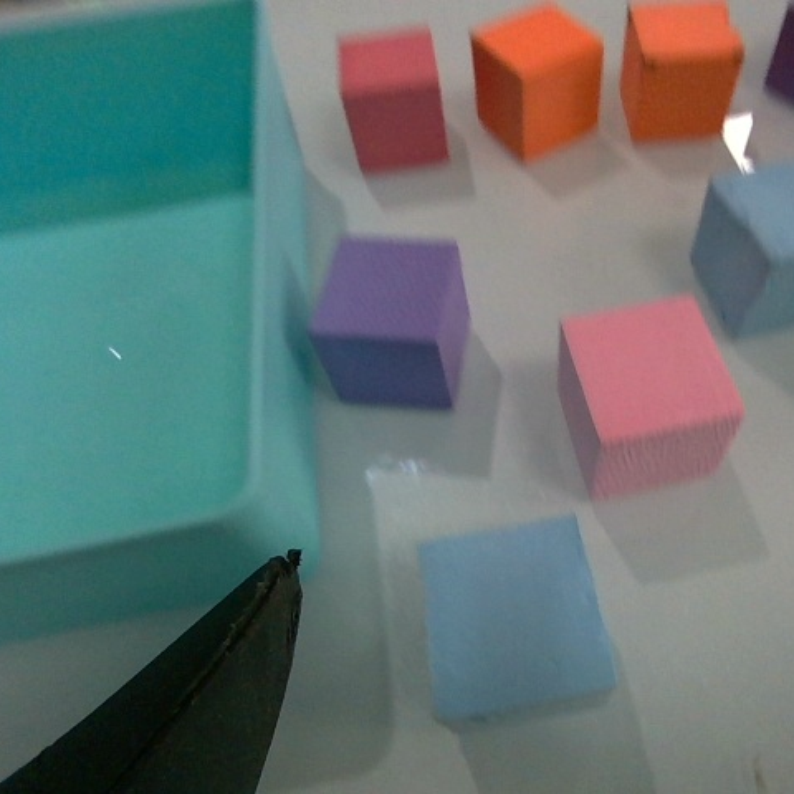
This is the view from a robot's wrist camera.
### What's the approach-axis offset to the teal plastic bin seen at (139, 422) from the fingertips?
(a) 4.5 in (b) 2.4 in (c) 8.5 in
c

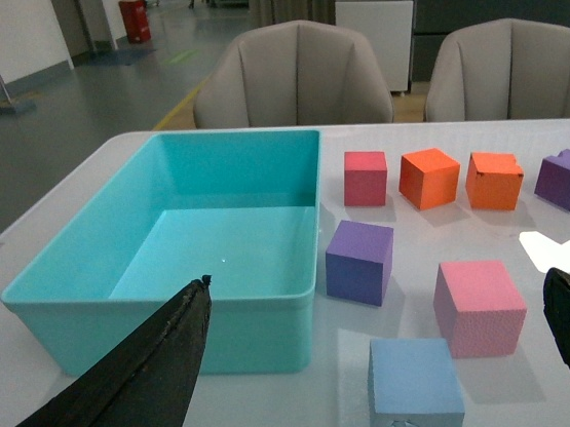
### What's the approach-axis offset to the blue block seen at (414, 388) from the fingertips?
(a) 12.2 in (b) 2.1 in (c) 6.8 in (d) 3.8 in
d

